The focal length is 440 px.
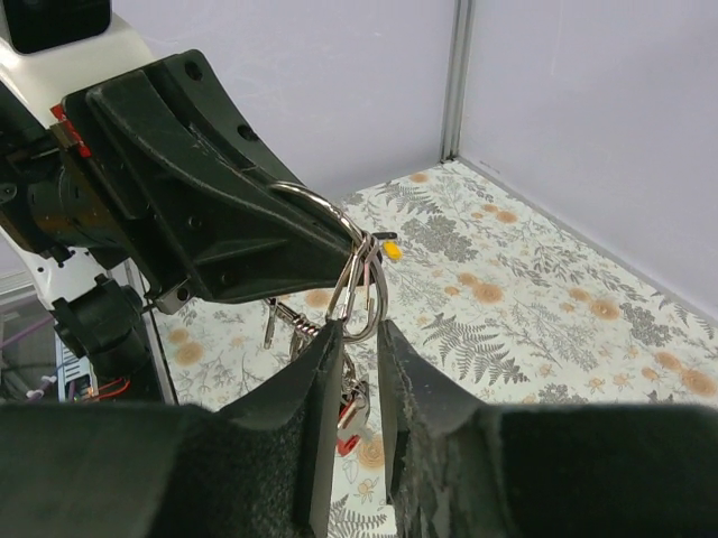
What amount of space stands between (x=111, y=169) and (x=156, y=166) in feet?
0.053

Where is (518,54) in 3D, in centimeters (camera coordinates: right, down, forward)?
(28.6, -40.4, 80.0)

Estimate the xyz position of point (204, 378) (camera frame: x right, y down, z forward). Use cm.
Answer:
(-20.9, 13.8, 58.0)

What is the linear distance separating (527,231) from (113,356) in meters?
0.689

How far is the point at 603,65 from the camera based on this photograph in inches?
26.43

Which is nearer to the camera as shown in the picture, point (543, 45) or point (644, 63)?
point (644, 63)

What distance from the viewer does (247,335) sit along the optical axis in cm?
63.3

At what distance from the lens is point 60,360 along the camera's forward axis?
606 millimetres

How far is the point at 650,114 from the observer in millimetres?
637

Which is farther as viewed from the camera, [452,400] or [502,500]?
[452,400]

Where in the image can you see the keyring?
(367, 294)

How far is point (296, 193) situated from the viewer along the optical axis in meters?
0.175

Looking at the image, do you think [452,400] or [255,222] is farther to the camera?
[255,222]

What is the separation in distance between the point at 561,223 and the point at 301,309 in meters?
0.511

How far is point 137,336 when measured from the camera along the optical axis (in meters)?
0.567

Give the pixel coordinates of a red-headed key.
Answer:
(350, 439)

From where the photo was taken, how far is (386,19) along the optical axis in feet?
2.646

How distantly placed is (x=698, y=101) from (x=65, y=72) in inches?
28.06

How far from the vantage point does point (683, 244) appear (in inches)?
25.92
